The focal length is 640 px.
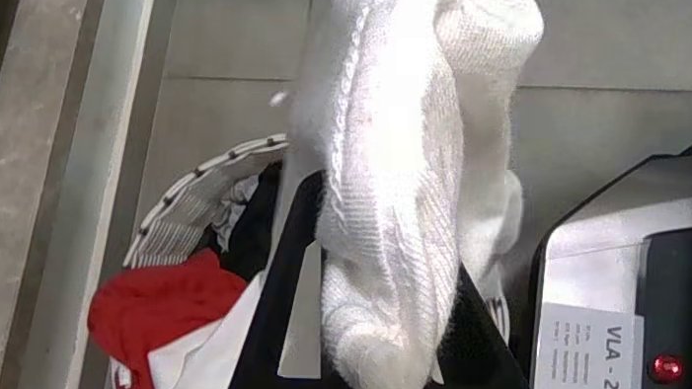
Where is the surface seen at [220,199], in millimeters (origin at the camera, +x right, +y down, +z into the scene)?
(-134, 6, 683)

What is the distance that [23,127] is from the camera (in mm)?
731

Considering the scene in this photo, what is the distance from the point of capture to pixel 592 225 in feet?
2.225

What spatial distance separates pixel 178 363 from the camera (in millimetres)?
512

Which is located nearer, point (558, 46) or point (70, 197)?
point (70, 197)

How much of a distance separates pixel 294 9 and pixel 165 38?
0.220 meters

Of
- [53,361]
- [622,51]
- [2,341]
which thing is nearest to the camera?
[2,341]

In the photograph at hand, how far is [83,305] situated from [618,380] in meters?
0.667

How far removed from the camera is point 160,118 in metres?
1.026

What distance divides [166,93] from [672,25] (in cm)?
78.5

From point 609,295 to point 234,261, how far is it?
1.221 feet

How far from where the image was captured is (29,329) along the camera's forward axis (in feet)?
2.278

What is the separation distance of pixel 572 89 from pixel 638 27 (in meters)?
0.143

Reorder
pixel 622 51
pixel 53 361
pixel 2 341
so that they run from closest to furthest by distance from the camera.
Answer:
pixel 2 341
pixel 53 361
pixel 622 51

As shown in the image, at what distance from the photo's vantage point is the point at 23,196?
70.5cm

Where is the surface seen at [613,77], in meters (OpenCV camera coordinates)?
(0.394, -0.172, 0.986)

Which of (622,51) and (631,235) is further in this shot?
(622,51)

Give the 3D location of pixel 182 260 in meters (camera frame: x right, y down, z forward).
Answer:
(-0.180, 0.072, 0.694)

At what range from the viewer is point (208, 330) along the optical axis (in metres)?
0.538

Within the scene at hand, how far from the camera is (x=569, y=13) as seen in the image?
40.35 inches

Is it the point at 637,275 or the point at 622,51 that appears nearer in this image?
the point at 637,275

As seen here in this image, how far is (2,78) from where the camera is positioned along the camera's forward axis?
753mm

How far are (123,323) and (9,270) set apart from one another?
22.7cm
